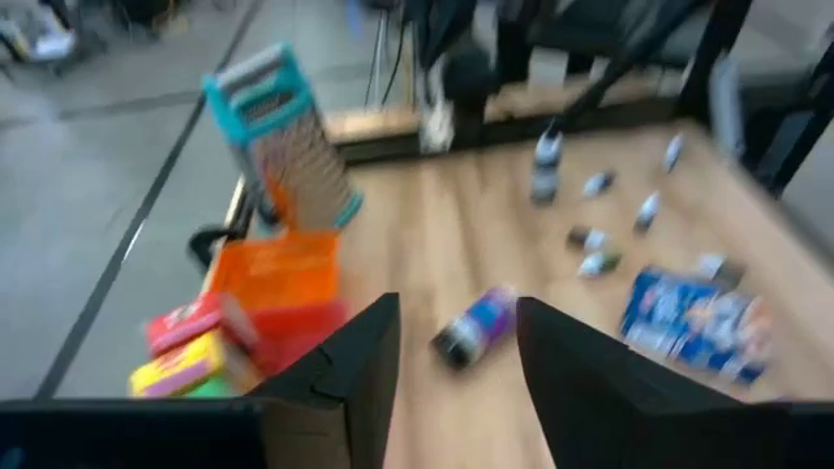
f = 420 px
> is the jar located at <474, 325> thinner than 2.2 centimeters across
no
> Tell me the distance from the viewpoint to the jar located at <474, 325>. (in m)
around 0.434 meters
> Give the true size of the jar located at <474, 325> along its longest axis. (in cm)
around 10.4 centimeters
